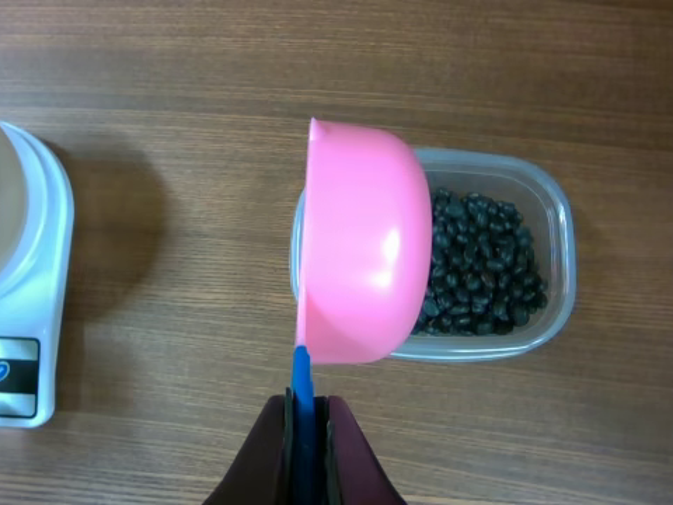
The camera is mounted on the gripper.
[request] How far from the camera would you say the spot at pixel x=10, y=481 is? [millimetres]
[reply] 307 millimetres
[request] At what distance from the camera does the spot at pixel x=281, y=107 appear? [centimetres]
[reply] 35.7 centimetres
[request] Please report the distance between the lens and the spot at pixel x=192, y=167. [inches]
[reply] 13.7 inches
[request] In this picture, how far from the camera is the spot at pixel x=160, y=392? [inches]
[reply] 12.6 inches
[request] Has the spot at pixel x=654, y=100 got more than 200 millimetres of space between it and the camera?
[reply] yes
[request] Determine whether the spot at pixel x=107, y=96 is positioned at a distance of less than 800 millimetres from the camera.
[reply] yes
